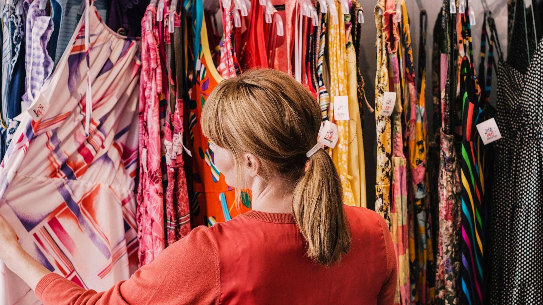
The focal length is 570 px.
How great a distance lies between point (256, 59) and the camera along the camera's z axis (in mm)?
1759

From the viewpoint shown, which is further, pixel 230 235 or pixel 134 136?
pixel 134 136

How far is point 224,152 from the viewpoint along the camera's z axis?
1066mm

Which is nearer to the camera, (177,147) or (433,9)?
(177,147)

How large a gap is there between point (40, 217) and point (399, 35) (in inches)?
45.5

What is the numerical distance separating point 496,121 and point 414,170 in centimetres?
30

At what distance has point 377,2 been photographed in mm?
1752

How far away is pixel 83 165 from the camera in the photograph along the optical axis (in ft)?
5.51

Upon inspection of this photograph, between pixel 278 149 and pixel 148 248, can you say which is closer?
pixel 278 149

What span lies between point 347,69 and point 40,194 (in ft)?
3.07

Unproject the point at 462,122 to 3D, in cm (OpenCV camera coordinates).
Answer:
(57, -9, 165)

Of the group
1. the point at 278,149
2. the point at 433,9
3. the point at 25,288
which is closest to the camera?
the point at 278,149

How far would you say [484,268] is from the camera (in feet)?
5.54

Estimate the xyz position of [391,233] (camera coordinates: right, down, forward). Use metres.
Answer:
(0.36, 0.24, 1.69)

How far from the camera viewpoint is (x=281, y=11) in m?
1.79

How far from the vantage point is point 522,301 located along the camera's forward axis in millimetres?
1618

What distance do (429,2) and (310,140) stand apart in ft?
4.16

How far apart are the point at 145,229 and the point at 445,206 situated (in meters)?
0.88

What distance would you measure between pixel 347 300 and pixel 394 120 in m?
0.73

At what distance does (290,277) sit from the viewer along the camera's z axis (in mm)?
1041

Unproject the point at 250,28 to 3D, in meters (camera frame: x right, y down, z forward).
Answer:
(-0.06, -0.38, 1.76)

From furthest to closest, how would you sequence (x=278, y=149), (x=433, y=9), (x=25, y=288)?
(x=433, y=9) > (x=25, y=288) > (x=278, y=149)

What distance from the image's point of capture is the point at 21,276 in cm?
125
